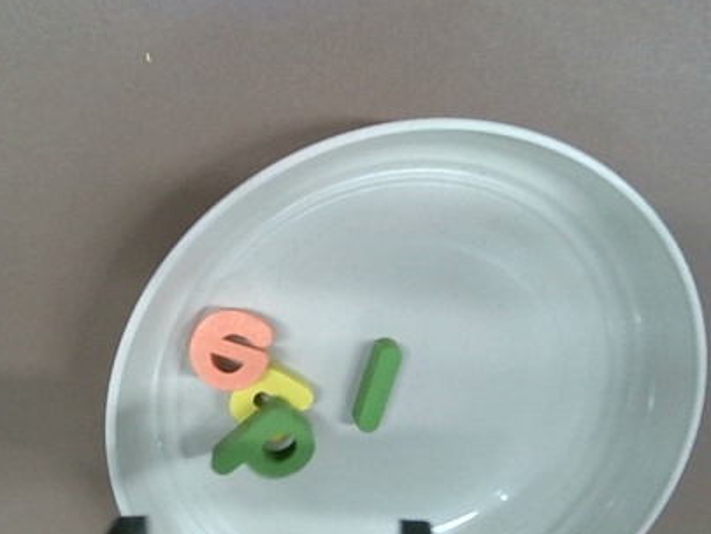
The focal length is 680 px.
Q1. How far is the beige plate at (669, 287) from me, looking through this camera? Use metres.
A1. 0.223 m

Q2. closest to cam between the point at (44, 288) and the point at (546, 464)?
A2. the point at (44, 288)

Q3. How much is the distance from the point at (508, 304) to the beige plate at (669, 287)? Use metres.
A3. 0.051 m

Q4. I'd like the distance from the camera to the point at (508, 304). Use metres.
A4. 0.236 m

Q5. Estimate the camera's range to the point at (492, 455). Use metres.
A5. 0.252 m

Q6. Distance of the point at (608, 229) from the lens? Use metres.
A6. 0.219 m

